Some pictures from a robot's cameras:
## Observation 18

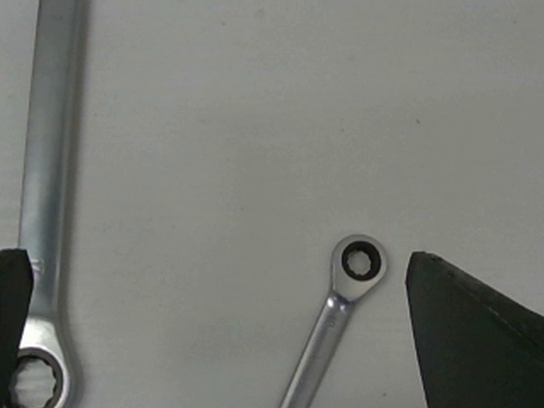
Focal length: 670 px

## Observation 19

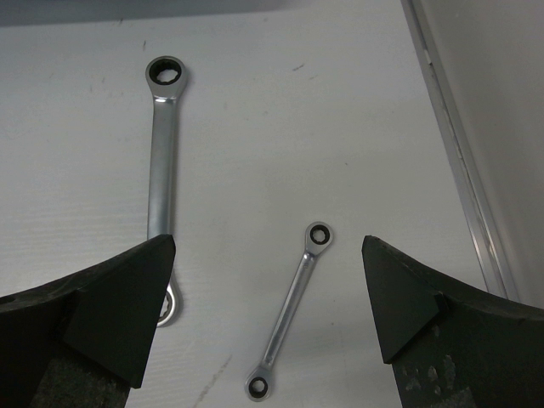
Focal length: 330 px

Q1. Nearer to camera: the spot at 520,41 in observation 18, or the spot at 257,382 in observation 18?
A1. spot at 257,382 in observation 18

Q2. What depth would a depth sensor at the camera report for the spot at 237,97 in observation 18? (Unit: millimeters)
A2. 289

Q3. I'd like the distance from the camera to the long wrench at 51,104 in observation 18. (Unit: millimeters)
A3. 275

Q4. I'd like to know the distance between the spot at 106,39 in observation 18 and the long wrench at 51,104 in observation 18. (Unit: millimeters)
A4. 39

